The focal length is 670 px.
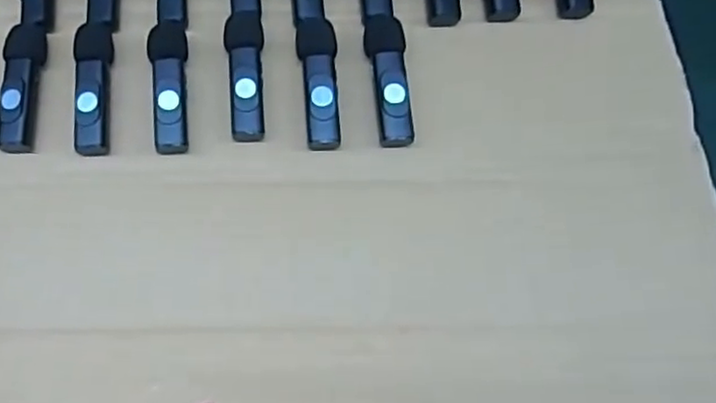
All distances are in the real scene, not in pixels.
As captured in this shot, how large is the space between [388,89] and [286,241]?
8.5cm

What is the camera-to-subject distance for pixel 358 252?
312 millimetres

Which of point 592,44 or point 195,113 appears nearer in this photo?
point 195,113

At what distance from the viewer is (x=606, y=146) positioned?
1.127 feet

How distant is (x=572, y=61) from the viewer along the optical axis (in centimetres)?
35.1

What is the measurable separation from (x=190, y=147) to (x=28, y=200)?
7.9 cm

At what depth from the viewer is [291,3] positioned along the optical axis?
33.3cm

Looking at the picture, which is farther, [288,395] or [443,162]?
[443,162]

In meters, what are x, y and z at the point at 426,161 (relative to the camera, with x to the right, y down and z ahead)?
(0.030, -0.019, 0.326)

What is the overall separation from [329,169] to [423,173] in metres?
0.04

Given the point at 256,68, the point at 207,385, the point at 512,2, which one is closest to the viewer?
the point at 207,385

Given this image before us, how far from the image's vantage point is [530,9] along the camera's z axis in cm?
35.5

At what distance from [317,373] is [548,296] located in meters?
0.11

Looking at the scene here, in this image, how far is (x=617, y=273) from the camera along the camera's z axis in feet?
1.05

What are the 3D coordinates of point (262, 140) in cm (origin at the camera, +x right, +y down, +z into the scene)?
(-4.6, -2.9, 31.4)

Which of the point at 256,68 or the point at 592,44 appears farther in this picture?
the point at 592,44

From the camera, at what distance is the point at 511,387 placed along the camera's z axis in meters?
0.31

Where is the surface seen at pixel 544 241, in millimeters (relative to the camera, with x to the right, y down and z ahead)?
(80, 16, 323)

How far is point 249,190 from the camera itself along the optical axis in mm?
310

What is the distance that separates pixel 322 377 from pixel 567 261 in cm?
12.0

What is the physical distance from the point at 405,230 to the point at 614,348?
0.10 meters

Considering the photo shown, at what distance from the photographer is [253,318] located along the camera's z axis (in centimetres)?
29.8

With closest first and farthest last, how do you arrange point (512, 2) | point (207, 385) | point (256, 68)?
point (207, 385), point (256, 68), point (512, 2)
